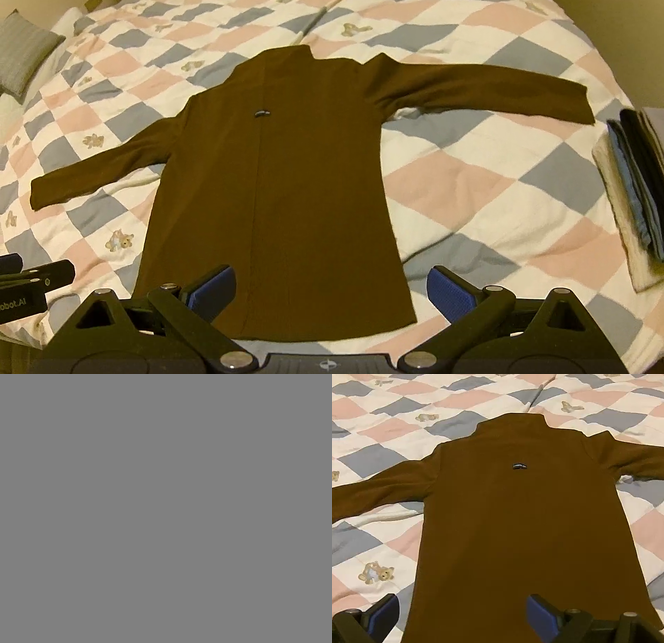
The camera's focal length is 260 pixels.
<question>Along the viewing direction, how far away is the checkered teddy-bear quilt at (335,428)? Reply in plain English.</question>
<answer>It's roughly 29.0 inches from the lens.</answer>
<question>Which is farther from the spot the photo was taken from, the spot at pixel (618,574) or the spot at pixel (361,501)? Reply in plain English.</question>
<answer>The spot at pixel (361,501) is further away.</answer>
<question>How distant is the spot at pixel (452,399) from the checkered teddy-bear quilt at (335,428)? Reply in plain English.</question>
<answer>Estimated: 16.2 inches.</answer>
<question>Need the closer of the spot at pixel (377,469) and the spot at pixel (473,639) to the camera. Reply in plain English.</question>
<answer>The closer one is the spot at pixel (473,639).</answer>
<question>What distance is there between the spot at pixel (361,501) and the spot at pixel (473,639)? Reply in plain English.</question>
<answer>They're about 16.1 inches apart.</answer>
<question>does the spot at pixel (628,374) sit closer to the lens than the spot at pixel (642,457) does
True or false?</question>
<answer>false</answer>
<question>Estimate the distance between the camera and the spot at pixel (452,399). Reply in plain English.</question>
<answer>Maybe 31.2 inches.</answer>
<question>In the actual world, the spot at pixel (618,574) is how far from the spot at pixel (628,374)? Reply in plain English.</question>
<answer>That's roughly 35.3 inches.</answer>
